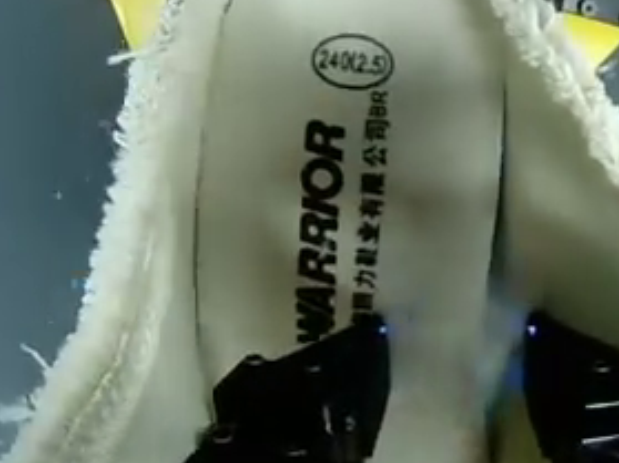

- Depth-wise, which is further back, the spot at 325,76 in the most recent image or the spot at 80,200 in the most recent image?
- The spot at 80,200 in the most recent image
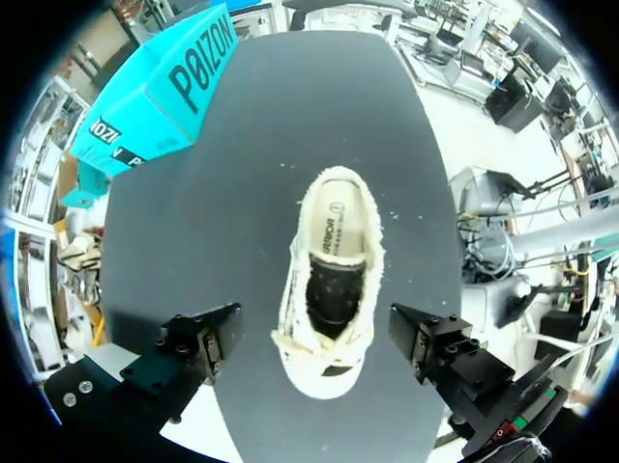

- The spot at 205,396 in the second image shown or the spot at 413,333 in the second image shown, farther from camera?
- The spot at 205,396 in the second image shown
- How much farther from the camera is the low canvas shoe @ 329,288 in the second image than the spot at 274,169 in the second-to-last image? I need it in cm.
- 6.9 cm
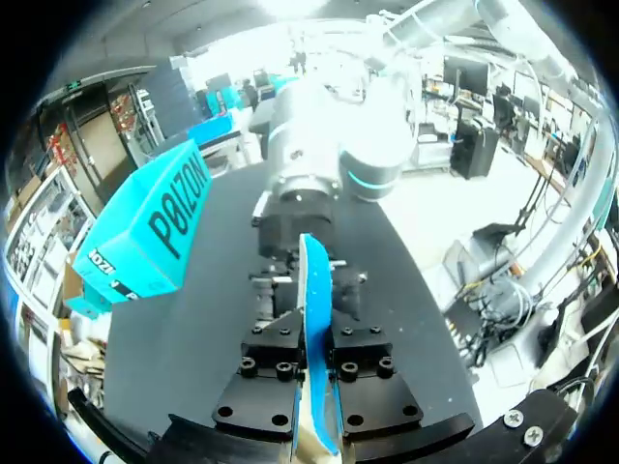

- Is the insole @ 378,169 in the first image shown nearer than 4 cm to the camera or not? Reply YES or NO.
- NO
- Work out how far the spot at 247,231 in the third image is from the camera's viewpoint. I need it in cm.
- 39.7 cm
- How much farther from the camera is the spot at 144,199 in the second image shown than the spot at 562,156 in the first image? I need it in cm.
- 18.5 cm
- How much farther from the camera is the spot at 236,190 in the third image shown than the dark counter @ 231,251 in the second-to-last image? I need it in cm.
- 26.3 cm
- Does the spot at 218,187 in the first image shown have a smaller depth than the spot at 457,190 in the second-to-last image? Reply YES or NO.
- YES
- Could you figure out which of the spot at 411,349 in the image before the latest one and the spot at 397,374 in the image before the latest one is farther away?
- The spot at 397,374 in the image before the latest one
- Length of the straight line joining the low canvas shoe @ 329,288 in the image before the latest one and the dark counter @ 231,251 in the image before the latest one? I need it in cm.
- 14.5 cm
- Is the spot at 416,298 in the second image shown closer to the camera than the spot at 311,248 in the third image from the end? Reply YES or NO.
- NO
